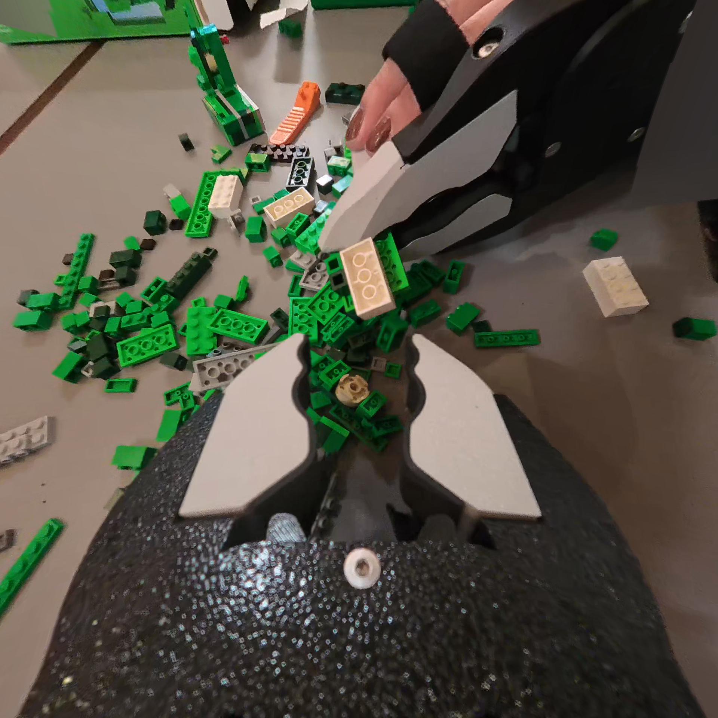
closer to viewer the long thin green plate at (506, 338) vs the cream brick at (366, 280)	cream brick
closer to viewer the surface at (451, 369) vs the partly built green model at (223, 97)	surface at (451, 369)
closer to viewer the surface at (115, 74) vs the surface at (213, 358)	surface at (213, 358)
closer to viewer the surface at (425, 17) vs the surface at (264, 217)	surface at (425, 17)
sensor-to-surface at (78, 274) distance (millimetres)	208
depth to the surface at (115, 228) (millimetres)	227
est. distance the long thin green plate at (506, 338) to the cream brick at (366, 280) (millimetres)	84
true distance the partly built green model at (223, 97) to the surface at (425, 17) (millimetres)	220
